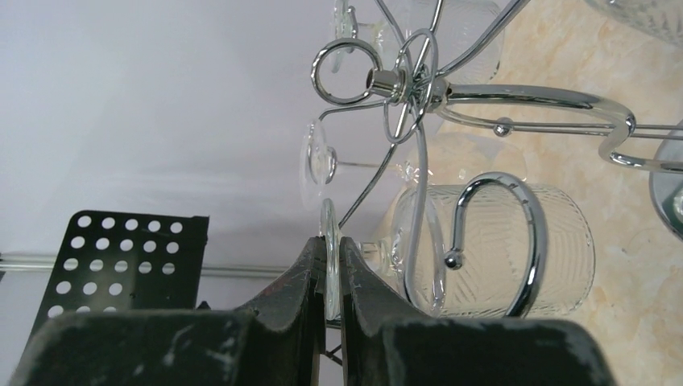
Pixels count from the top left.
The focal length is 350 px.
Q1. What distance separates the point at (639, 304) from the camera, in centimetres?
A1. 34.4

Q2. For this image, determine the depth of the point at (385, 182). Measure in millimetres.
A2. 846

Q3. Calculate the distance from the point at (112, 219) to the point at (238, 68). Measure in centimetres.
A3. 40.4

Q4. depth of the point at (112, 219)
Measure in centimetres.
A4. 69.4

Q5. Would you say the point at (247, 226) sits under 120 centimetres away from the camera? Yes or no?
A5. Yes.

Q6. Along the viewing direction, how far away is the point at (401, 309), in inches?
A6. 3.0

